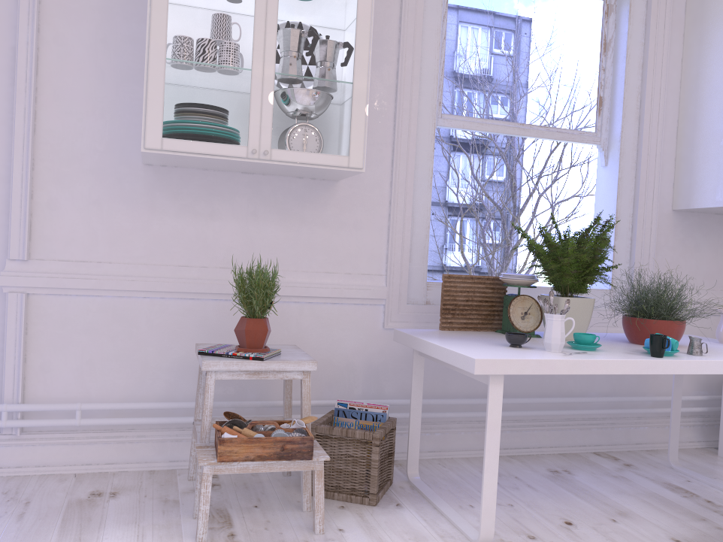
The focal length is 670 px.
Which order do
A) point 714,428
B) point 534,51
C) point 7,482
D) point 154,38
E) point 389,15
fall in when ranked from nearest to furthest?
point 154,38
point 7,482
point 389,15
point 534,51
point 714,428

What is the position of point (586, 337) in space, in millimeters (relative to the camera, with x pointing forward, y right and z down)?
(2380, 803, 238)

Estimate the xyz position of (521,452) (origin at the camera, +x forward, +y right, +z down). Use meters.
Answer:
(3.19, 0.76, 0.87)

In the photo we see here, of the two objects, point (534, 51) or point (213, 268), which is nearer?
point (213, 268)

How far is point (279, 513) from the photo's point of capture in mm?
2322

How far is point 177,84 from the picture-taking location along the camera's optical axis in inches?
92.3

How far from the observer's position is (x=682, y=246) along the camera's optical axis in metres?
3.50

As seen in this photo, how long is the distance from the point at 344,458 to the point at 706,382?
2.21m

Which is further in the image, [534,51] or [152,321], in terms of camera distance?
[534,51]

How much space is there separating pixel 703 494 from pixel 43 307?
278cm

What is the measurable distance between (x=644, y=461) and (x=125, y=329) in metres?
2.46

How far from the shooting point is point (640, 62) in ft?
11.2

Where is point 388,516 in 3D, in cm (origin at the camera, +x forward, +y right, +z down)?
(235, 9, 87)

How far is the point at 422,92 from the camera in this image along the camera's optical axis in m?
3.08

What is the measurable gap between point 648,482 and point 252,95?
2301 millimetres

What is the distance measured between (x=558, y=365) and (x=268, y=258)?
1.31m

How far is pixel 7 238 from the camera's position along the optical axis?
2608mm

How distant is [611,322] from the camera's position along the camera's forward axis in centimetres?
338

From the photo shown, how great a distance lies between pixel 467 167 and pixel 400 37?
3.90 meters

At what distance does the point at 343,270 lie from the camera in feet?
9.73

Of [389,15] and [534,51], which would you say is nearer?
[389,15]

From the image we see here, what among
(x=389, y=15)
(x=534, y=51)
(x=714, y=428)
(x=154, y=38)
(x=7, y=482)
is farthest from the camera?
(x=714, y=428)

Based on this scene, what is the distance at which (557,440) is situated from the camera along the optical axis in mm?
3301
